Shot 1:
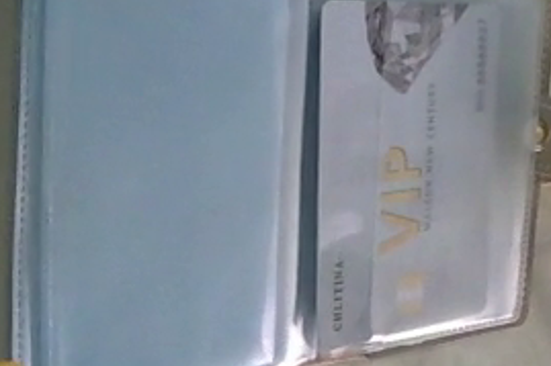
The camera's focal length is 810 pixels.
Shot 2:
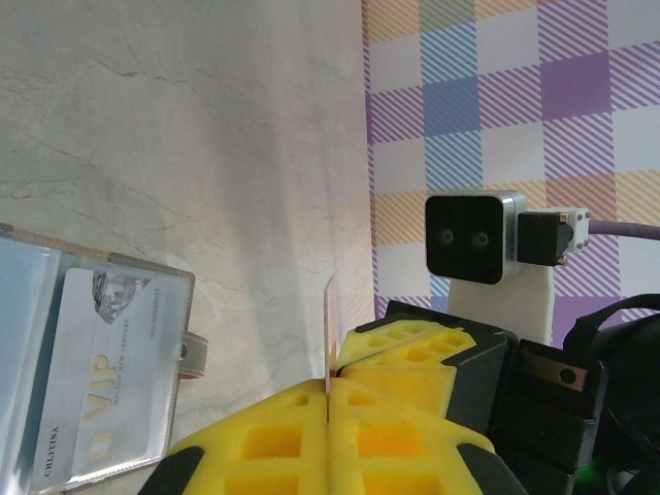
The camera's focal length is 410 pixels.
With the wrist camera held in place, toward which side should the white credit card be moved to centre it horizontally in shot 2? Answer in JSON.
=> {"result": "right"}
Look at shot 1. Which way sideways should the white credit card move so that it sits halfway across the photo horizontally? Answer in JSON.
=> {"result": "left"}
